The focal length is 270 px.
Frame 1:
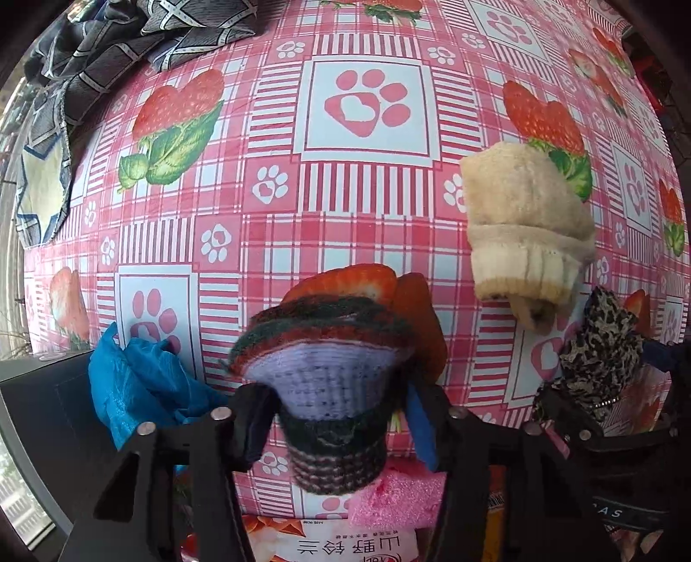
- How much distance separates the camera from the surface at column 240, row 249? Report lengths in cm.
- 12.1 cm
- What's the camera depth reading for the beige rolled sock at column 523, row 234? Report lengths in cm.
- 7.8 cm
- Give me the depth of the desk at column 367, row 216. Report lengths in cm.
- 11.7 cm
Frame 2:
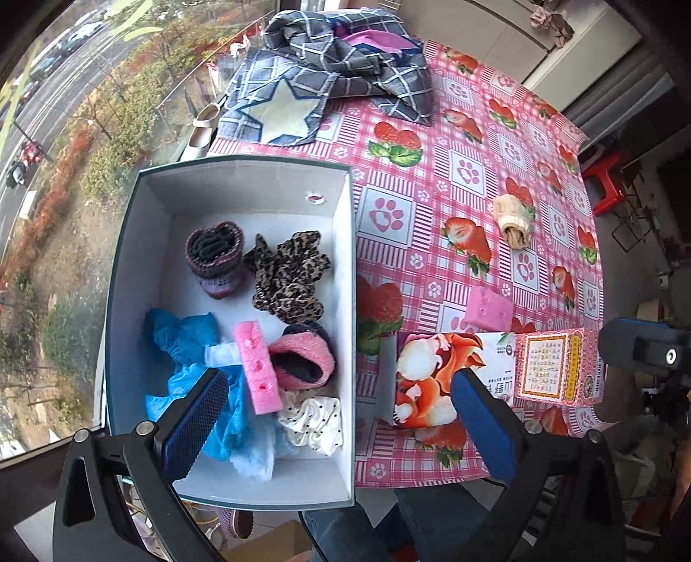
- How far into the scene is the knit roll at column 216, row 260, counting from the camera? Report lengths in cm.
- 20.7 cm
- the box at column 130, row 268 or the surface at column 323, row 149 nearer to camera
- the box at column 130, row 268
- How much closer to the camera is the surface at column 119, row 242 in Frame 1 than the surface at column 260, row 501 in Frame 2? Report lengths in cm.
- 3.3 cm
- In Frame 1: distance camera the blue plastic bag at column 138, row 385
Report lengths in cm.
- 9.0 cm
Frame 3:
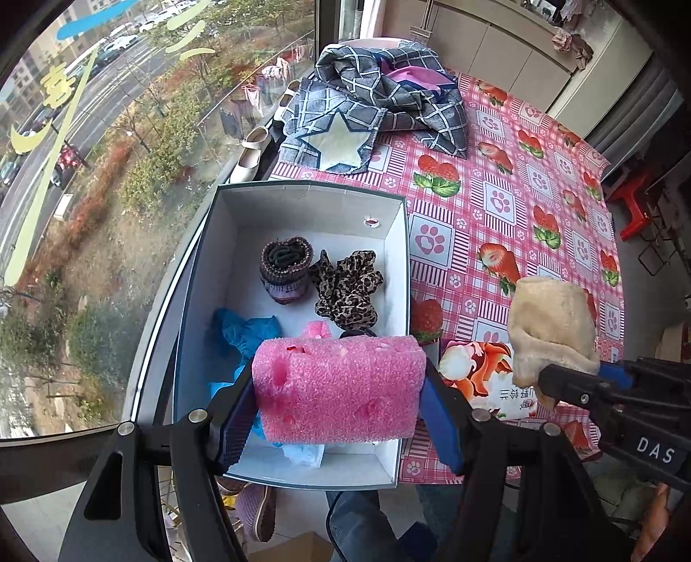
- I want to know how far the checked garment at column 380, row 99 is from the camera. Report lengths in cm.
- 34.8 cm
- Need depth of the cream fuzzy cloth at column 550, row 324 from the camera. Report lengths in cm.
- 11.7 cm
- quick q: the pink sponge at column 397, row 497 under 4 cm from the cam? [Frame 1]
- no
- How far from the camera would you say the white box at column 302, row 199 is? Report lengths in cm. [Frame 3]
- 28.0 cm
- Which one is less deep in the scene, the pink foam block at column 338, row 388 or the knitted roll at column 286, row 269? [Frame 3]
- the pink foam block
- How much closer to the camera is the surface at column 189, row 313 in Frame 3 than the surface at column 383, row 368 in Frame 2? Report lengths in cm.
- 4.1 cm
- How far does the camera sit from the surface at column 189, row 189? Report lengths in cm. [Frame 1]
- 11.9 cm
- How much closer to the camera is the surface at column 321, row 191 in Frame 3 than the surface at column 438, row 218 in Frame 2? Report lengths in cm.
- 5.8 cm
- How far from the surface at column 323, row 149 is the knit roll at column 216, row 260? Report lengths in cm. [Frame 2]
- 21.4 cm
